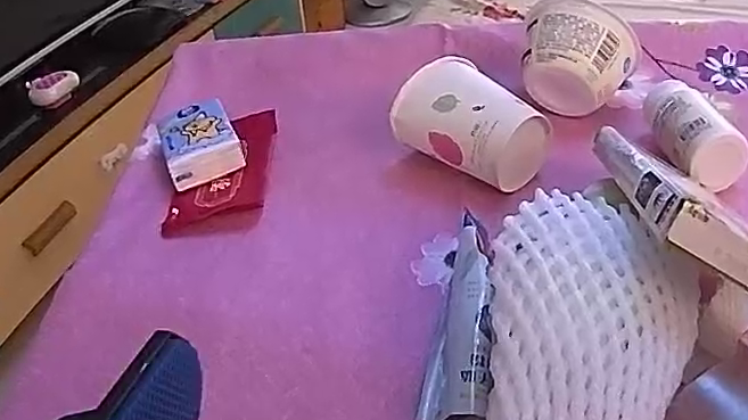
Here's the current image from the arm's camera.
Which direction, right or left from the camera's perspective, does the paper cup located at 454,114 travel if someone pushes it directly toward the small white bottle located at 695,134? Right
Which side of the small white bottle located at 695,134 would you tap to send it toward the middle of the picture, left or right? Right
